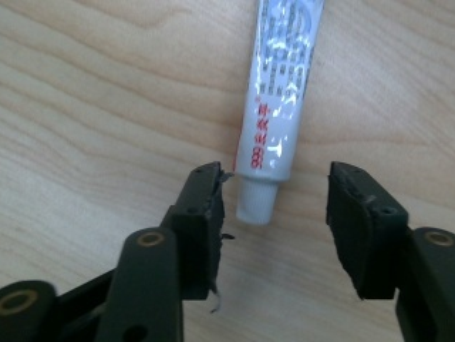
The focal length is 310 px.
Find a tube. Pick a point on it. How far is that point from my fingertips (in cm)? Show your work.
Where the fingertips would meet: pixel (275, 194), depth ~ 11.2 cm
Tube: pixel (272, 107), depth ~ 10.6 cm
Ahead = object depth - fingertip depth = 10.6 - 11.2 = -0.6 cm
Right of the fingertips ~ -0.2 cm
Down from the fingertips ~ -3.0 cm
Distance = sqrt(ahead**2 + right**2 + down**2) = sqrt((-0.6)**2 + (-0.2)**2 + (-3.0)**2) = 3.1 cm
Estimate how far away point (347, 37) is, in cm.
12.0
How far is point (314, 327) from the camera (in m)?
0.149
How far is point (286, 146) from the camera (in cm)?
10.9
